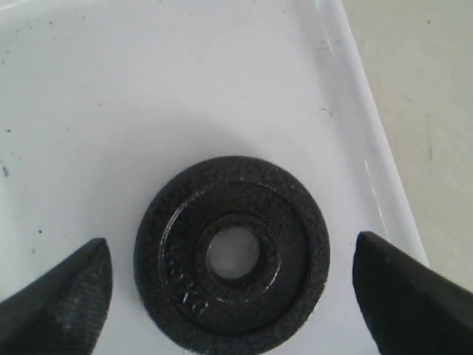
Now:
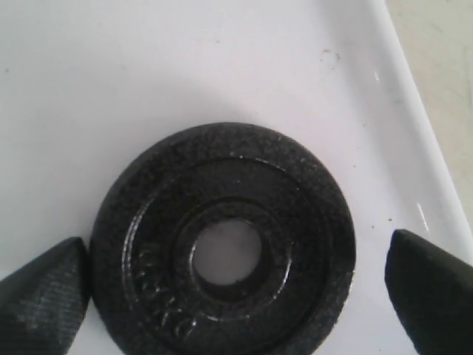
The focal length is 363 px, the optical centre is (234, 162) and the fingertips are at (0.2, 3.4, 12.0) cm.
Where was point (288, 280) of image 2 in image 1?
[277, 276]
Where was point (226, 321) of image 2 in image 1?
[230, 304]
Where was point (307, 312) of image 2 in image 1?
[290, 302]
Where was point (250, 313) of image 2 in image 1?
[248, 299]
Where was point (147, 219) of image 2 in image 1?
[178, 222]
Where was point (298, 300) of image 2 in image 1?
[285, 292]
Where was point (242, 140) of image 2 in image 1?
[250, 169]
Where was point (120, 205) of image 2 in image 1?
[160, 210]
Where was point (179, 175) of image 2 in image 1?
[203, 192]
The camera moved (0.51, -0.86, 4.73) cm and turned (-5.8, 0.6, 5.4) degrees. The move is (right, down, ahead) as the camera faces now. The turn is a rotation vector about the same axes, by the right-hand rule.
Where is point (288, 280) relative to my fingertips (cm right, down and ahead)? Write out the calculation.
In image 1: (277, 276)
Lens distortion: small
With the camera's turn undone = (277, 276) rotated by (5.8, -0.6, -5.4) degrees = (281, 232)
Parallax in y = 232 - 280 = -48 px
Pixels from centre = 232 - 162 = 70 px
Depth = (focal length × move down - pixels from centre × move ahead) / parallax = (363 × (-0.86) - 70 × 4.73) / (-48) = (-312.18 - 331.1) / (-48) = -643.28 / (-48) = 13.4 cm
Right of the camera = (x - centre x) × depth / focal length = (288 - 234) × 13.4 / 363 = 2.0 cm
Down from the camera = (y - centre y) × depth / focal length = (280 - 162) × 13.4 / 363 = 4.4 cm
From the fingertips = (right, down, depth) - fingertips = (2.0, 4.4, 13.4) - (0.2, 3.4, 12.0) = (1.8, 1.0, 1.4) cm
Is that point where the fingertips would close? maybe
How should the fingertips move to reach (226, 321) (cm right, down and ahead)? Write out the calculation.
In image 1: (230, 304)
Lens distortion: small
With the camera's turn undone = (230, 304) rotated by (5.8, -0.6, -5.4) degrees = (238, 263)
Parallax in y = 263 - 321 = -58 px
Pixels from centre = 263 - 162 = 101 px
Depth = (focal length × move down - pixels from centre × move ahead) / parallax = (363 × (-0.86) - 101 × 4.73) / (-58) = (-312.18 - 477.73) / (-58) = -789.91 / (-58) = 13.6 cm
Right of the camera = (x - centre x) × depth / focal length = (226 - 234) × 13.6 / 363 = -0.3 cm
Down from the camera = (y - centre y) × depth / focal length = (321 - 162) × 13.6 / 363 = 6.0 cm
From the fingertips = (right, down, depth) - fingertips = (-0.3, 6.0, 13.6) - (0.2, 3.4, 12.0) = (-0.5, 2.6, 1.6) cm
Is that point where the fingertips would close? no
